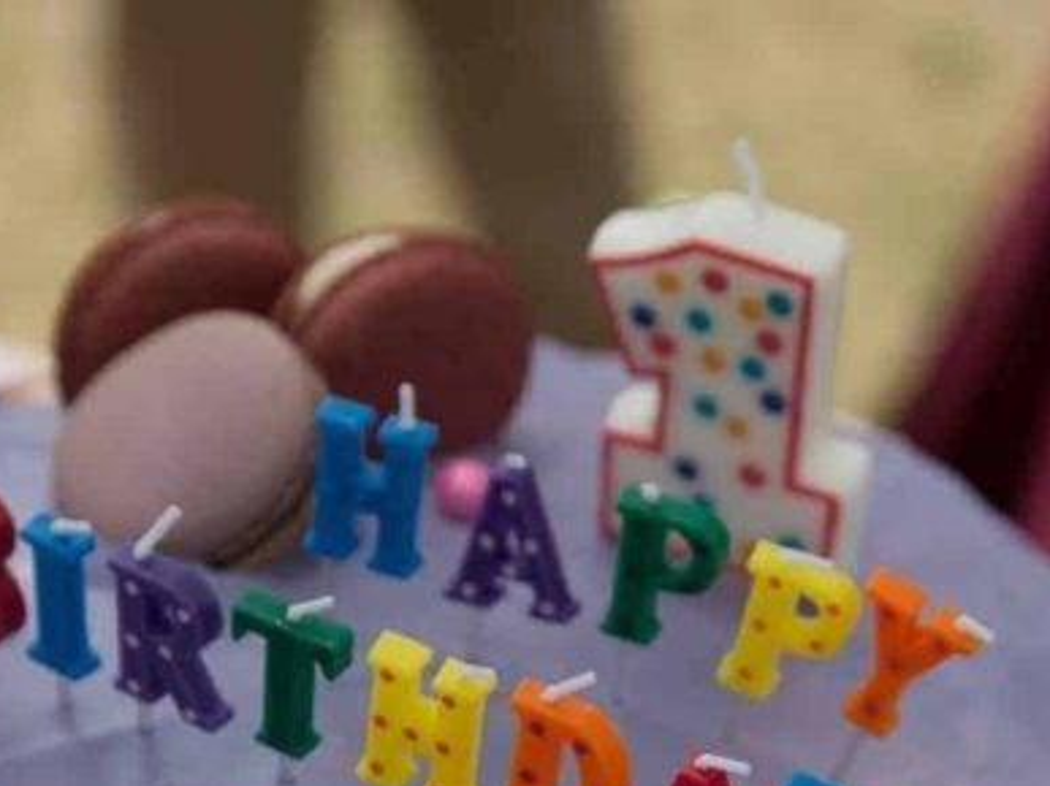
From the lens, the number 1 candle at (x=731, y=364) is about 62.8 cm away.
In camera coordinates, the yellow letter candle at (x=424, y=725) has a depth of 57.3 cm.
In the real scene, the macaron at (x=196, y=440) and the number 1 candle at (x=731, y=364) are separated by 8.3 cm, point to point.
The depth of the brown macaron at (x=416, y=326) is 64.9 cm.
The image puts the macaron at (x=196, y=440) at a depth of 62.5 cm.
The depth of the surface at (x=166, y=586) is 57.7 cm.
